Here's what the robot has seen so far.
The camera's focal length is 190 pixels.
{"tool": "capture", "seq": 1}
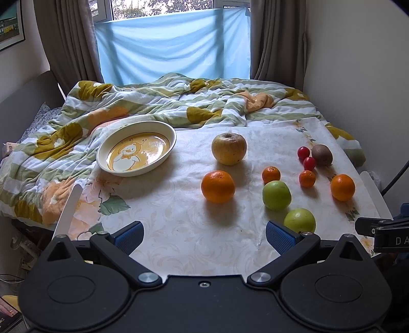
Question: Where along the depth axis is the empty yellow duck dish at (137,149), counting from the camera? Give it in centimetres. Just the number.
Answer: 43.7

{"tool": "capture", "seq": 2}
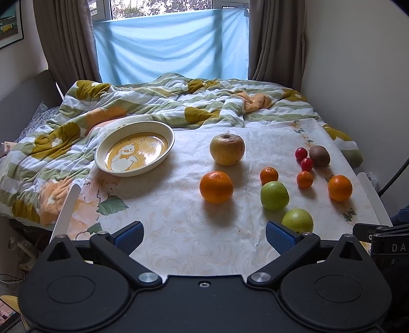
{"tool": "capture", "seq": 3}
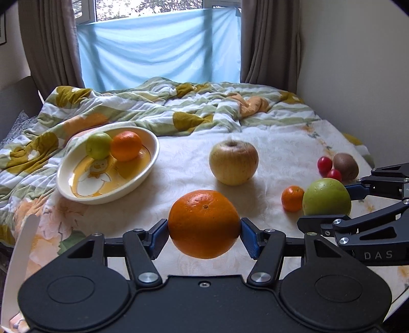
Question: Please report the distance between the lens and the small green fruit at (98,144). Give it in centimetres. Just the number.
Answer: 29.4

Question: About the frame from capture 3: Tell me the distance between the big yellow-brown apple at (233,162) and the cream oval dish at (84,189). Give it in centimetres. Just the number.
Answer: 23.7

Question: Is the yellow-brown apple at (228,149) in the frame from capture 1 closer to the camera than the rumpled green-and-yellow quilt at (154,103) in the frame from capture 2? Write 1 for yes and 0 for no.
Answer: 1

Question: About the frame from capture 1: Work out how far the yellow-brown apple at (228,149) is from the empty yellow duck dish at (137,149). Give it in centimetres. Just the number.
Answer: 22.5

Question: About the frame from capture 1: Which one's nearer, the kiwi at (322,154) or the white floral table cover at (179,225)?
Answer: white floral table cover

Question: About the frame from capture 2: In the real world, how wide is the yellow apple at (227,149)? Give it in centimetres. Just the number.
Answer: 6.9

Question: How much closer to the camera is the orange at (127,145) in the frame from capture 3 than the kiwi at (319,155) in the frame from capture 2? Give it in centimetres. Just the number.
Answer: 7.5

